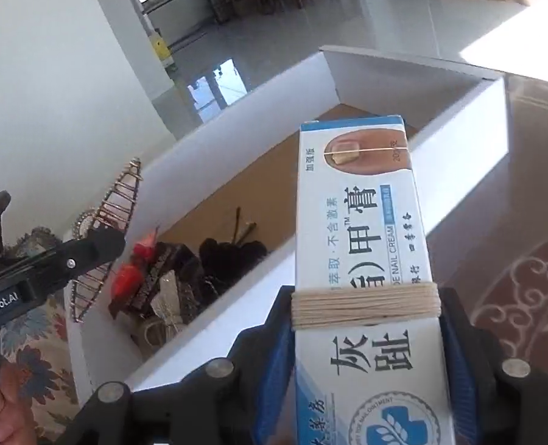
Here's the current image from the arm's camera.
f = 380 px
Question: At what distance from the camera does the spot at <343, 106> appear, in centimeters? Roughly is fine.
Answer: The camera is 60 centimeters from the spot at <343, 106>.

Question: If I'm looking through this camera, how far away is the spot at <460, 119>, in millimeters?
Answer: The depth is 313 millimeters.

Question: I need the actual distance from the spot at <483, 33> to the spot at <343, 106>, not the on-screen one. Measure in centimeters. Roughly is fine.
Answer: Just about 183 centimeters.

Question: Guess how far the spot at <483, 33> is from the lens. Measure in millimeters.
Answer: Around 1753 millimeters.

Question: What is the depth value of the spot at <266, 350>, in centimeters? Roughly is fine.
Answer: Somewhere near 9 centimeters.

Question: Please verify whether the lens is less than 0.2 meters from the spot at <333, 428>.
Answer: yes

